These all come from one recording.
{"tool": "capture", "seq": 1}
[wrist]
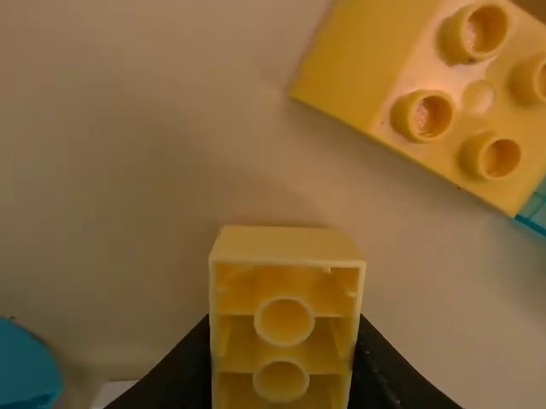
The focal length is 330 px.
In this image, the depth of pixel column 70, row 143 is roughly 8.3 centimetres.
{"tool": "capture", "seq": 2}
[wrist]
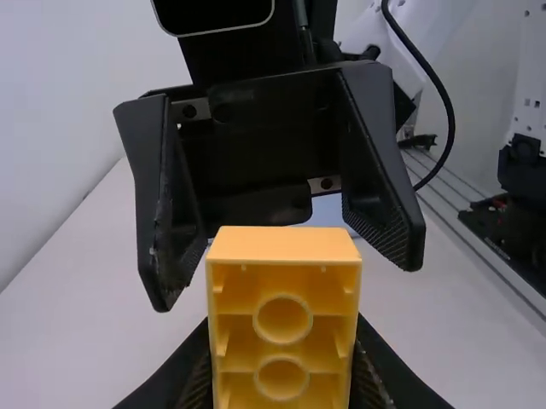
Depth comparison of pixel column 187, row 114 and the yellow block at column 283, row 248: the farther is pixel column 187, row 114.
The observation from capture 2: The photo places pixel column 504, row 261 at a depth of 45.6 centimetres.
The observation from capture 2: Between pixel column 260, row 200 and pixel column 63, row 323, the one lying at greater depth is pixel column 63, row 323.
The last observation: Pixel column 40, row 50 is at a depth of 58.3 centimetres.
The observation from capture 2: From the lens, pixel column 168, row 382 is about 5.7 centimetres away.
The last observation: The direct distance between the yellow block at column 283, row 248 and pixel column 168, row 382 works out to 3.3 centimetres.
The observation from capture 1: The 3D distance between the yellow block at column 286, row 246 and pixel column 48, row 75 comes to 6.9 centimetres.
